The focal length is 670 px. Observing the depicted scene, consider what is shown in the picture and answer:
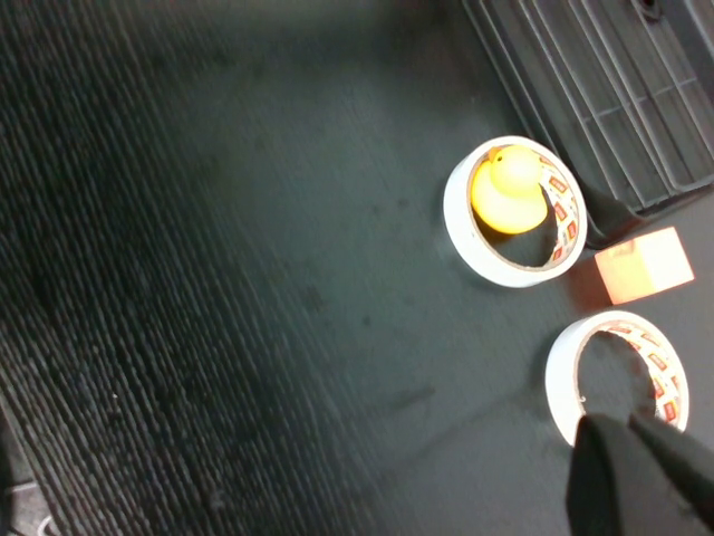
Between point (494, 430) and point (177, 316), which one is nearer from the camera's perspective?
point (177, 316)

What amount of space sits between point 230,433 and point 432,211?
17.4 cm

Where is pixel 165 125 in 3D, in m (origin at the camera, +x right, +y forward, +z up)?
(-0.098, 0.351, 0.081)

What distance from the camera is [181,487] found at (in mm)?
314

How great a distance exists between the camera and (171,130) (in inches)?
13.82

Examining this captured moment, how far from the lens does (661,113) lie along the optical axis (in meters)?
0.486

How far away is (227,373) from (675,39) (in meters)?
0.408

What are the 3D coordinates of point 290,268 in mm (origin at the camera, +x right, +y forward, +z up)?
(-34, 360, 8)

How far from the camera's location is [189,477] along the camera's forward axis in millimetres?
316

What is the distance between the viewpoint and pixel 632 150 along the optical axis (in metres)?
0.445

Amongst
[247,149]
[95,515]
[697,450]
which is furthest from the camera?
[247,149]

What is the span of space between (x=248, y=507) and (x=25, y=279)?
147 millimetres

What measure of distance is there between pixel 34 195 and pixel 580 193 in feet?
1.019

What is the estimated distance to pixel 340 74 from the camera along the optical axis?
1.313 feet

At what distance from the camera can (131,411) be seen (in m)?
0.313

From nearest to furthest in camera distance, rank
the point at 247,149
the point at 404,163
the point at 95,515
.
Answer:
the point at 95,515
the point at 247,149
the point at 404,163

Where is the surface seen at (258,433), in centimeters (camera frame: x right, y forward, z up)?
(-4.8, 33.3, -7.4)

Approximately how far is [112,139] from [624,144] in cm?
31.4

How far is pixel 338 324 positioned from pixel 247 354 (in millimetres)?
53

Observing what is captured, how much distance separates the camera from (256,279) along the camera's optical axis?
0.351 meters

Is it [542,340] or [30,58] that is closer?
[30,58]

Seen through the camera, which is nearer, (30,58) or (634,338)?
(30,58)

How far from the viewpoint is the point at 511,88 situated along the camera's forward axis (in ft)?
1.466
